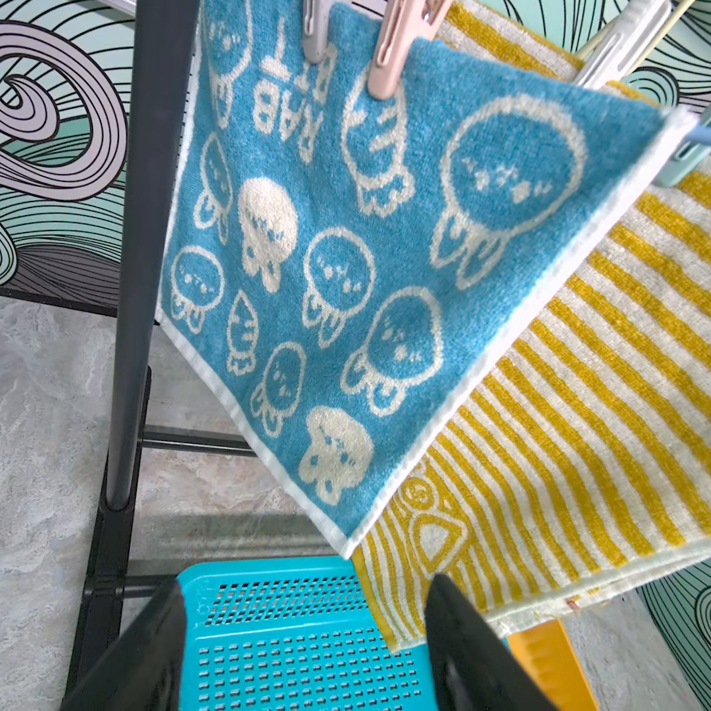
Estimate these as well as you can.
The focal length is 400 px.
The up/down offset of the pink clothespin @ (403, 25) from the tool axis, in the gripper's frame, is 5 in up.
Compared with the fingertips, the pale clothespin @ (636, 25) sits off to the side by 4 in to the right.
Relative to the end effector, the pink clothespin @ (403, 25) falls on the right.
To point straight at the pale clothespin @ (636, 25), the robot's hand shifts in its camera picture up.
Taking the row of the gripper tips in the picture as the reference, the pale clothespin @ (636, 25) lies above it.
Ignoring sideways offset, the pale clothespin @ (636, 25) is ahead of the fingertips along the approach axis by 4 in.
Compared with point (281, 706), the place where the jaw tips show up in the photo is higher.
